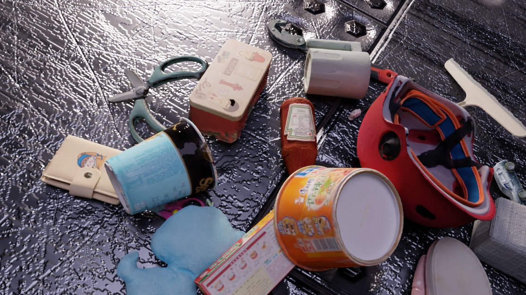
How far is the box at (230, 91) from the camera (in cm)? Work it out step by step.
Opposite edges: (249, 44), (204, 134)
Real size across the view ≈ 16.4 cm
Apparent size = sqrt((249 - 204)^2 + (134 - 44)^2) = 101 px
Focal length ≈ 430 px
Distance = focal length * real size / apparent size = 430 * 16.4 / 101 = 69.8 cm
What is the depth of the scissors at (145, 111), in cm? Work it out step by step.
Opposite edges: (128, 118), (208, 65)
Real size across the view ≈ 15.3 cm
Apparent size = sqrt((208 - 128)^2 + (118 - 65)^2) = 96 px
Distance = focal length * real size / apparent size = 430 * 15.3 / 96 = 68.5 cm
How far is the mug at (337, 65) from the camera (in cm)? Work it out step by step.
Opposite edges: (304, 69), (370, 69)
Real size across the view ≈ 11.9 cm
Apparent size = 370 - 304 = 66 px
Distance = focal length * real size / apparent size = 430 * 11.9 / 66 = 77.5 cm
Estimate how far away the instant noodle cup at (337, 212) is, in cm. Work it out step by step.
Opposite edges: (274, 217), (403, 217)
Real size across the view ≈ 17.1 cm
Apparent size = 403 - 274 = 129 px
Distance = focal length * real size / apparent size = 430 * 17.1 / 129 = 57.0 cm
